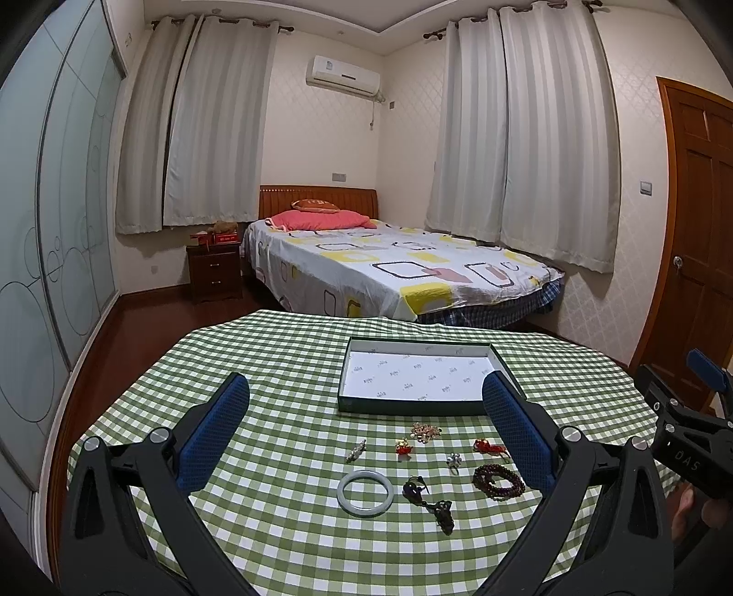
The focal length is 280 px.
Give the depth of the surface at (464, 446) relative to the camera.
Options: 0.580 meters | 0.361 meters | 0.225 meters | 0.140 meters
0.361 meters
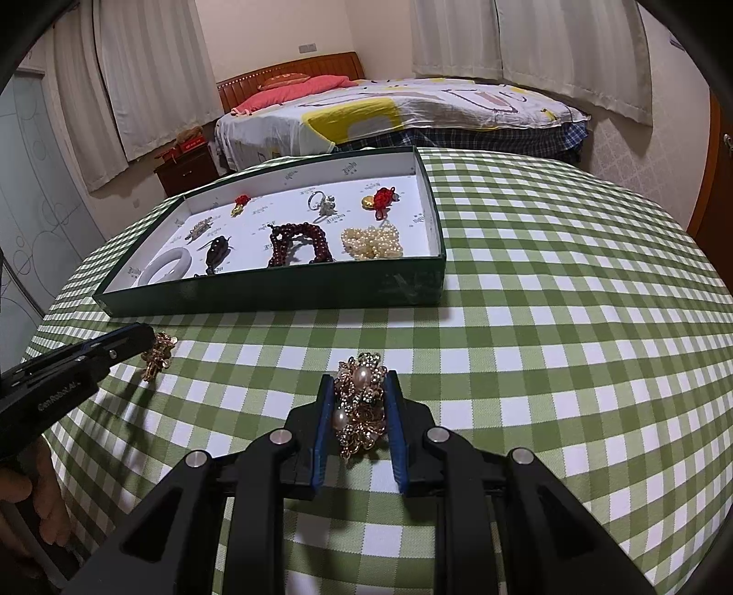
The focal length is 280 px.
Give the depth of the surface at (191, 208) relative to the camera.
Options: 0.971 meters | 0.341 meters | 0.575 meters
0.341 meters
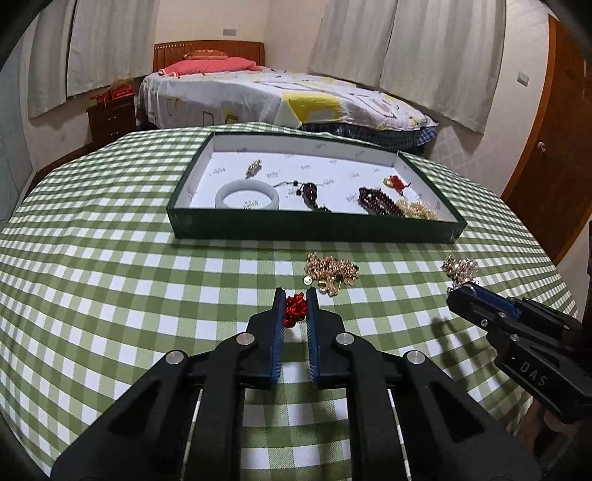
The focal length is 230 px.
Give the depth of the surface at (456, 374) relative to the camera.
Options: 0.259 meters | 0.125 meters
0.125 meters
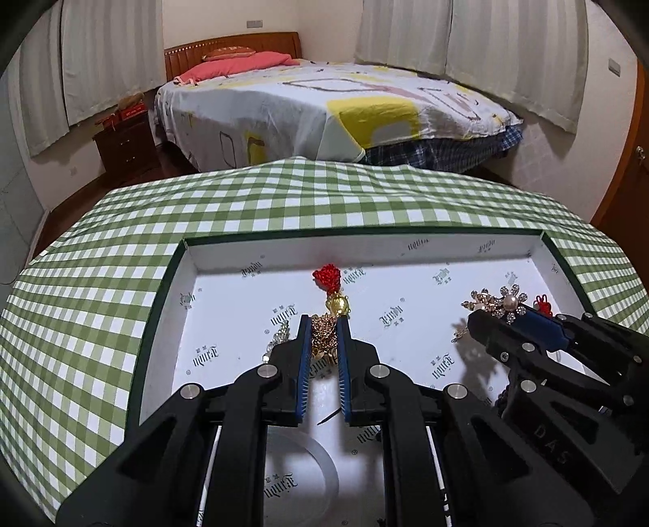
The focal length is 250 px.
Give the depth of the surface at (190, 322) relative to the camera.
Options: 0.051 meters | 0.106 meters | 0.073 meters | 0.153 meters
0.153 meters
